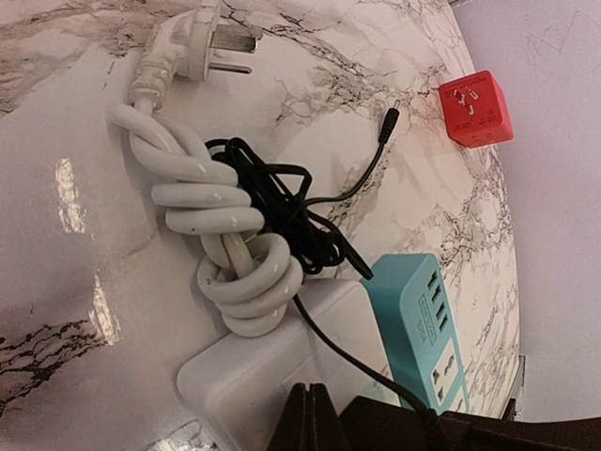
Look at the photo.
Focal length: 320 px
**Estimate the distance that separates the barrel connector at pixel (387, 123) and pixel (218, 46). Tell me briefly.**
Roughly 129 millimeters in a straight line.

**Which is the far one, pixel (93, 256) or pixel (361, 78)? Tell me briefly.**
The farther one is pixel (361, 78).

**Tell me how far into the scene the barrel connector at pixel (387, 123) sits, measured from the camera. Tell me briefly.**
I'd estimate 196 millimeters.

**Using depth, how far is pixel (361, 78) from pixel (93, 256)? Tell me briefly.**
185 millimeters or so.

